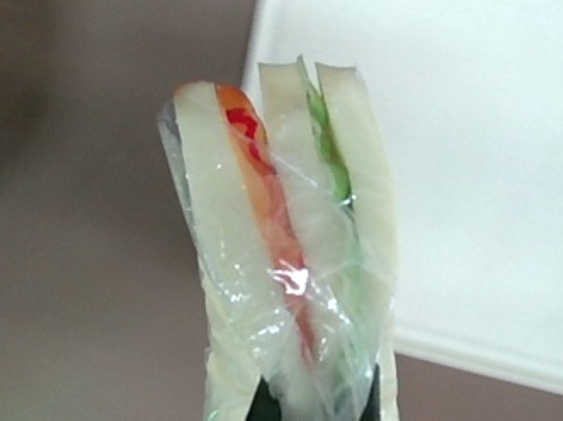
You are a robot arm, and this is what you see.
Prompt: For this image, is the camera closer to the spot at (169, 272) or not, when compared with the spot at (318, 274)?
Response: no

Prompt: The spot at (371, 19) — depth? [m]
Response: ~0.384 m

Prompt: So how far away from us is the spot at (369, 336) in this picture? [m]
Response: ~0.135 m

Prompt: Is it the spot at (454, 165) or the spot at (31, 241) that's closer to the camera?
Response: the spot at (454, 165)

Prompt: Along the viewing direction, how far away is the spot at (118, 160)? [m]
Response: ~0.458 m

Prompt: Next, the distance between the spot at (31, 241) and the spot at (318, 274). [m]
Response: ~0.403 m

